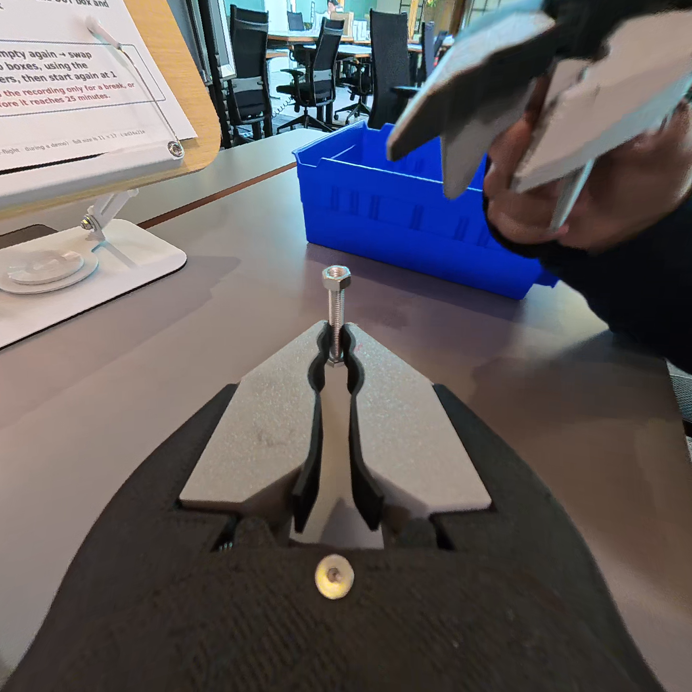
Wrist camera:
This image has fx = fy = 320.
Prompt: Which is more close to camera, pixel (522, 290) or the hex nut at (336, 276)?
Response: The hex nut at (336, 276).

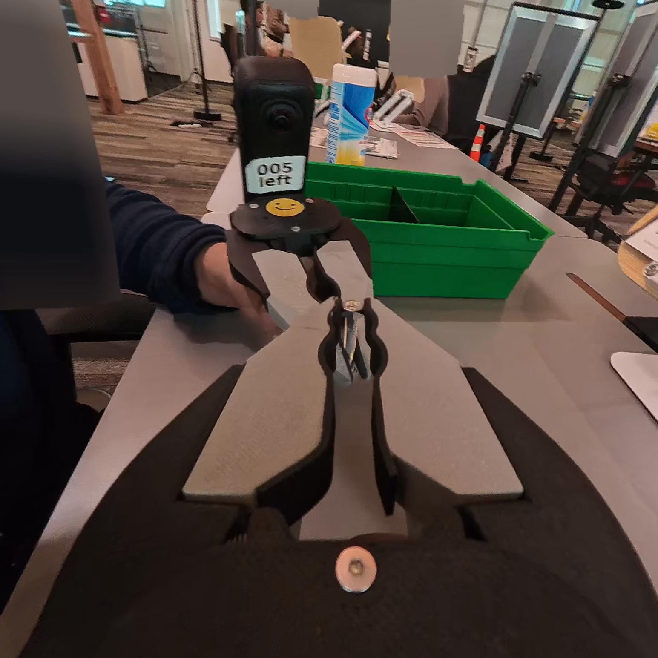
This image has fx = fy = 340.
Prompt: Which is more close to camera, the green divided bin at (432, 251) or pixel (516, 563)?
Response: Pixel (516, 563).

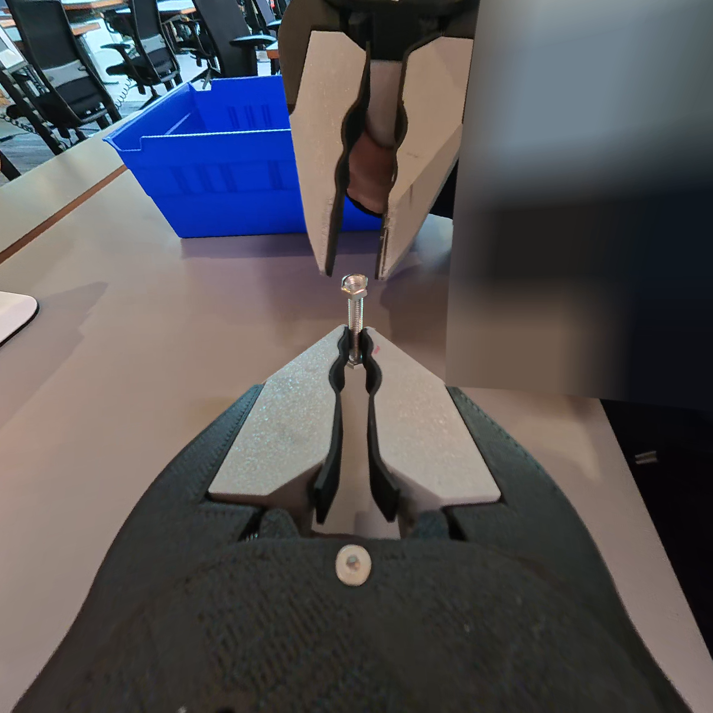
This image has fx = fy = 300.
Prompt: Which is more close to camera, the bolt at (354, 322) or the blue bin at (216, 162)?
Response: The bolt.

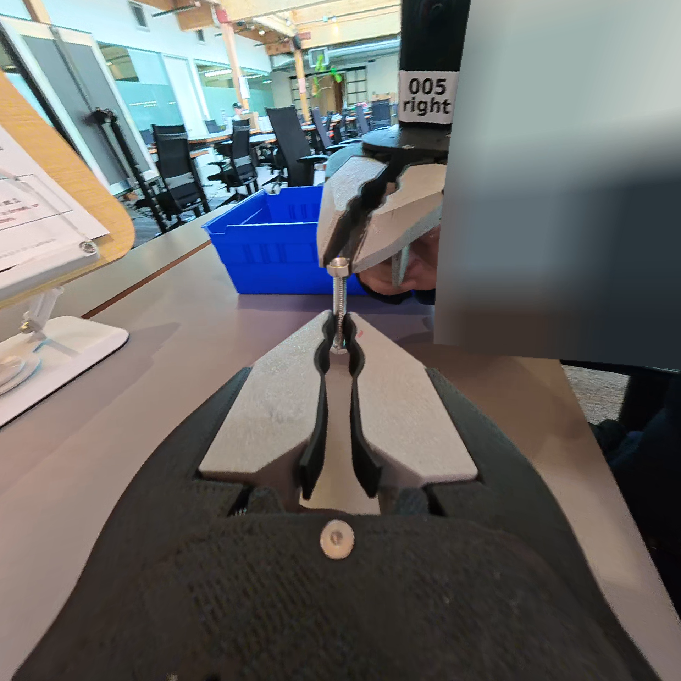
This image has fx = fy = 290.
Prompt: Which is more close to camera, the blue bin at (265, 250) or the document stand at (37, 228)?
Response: The document stand.

